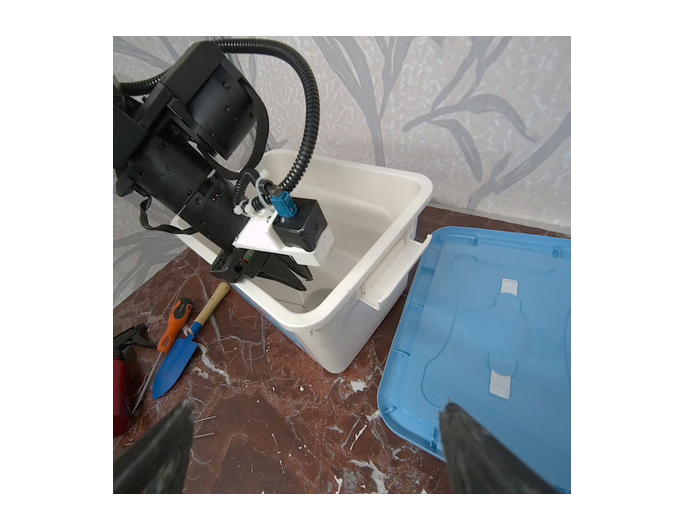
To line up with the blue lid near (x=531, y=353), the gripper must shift right.
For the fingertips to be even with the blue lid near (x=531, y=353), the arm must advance 0.17 meters.
